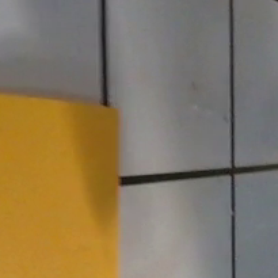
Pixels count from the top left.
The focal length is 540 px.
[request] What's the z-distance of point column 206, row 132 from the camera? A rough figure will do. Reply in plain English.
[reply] Point column 206, row 132 is at a depth of 263 mm.
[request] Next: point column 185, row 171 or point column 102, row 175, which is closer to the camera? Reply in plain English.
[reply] Weighing point column 185, row 171 against point column 102, row 175 for camera distance, the nearer is point column 102, row 175.
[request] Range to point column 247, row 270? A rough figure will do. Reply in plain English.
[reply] The scene depth at point column 247, row 270 is 295 mm.
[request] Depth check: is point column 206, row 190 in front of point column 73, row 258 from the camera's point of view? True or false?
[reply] false
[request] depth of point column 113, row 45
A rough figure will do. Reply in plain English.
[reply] The depth of point column 113, row 45 is 210 mm.
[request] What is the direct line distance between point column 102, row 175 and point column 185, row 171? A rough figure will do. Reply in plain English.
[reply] The straight-line distance between point column 102, row 175 and point column 185, row 171 is 57 mm.
